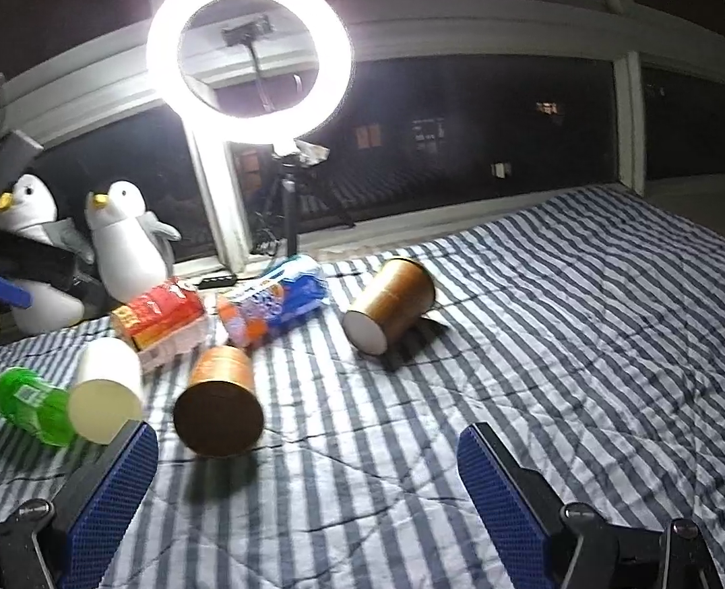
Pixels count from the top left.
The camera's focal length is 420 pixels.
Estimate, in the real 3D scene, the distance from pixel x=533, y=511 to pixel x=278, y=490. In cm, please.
About 23.9 centimeters
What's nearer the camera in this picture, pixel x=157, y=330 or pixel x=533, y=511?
Pixel x=533, y=511
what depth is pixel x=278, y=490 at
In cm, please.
About 27.2 centimeters
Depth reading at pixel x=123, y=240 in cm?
About 57.1 centimeters
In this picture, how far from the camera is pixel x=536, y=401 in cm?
About 32.0 centimeters
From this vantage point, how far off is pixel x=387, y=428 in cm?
About 31.9 centimeters
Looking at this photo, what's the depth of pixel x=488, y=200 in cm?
About 80.2 centimeters
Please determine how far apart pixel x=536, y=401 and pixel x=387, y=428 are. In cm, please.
About 12.9 centimeters
